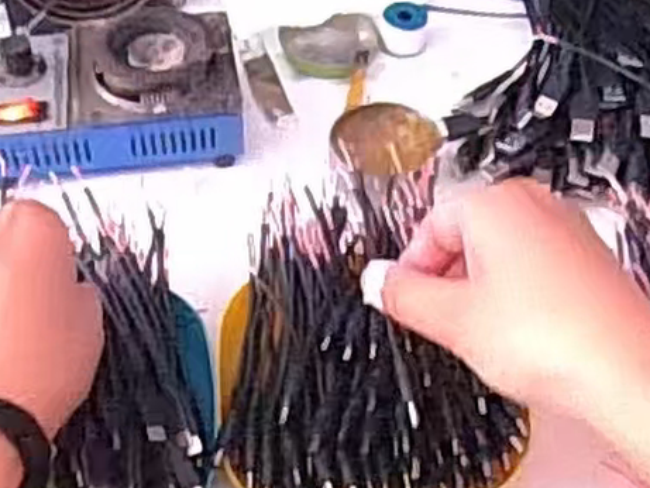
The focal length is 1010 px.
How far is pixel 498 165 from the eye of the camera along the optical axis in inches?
22.50

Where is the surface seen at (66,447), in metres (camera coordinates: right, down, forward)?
(-0.101, 0.079, 0.406)

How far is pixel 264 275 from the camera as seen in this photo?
489 millimetres

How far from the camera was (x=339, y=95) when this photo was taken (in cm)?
62.8

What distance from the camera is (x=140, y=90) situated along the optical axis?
0.564 m

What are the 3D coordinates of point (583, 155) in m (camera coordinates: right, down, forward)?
(0.145, -0.050, 0.564)

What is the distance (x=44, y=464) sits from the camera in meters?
0.403

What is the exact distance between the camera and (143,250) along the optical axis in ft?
1.635

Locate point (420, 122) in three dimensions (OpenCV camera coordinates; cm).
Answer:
(5.6, -7.2, 58.9)

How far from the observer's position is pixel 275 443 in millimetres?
431

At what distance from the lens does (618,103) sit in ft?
1.890

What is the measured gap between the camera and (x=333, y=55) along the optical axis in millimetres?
649
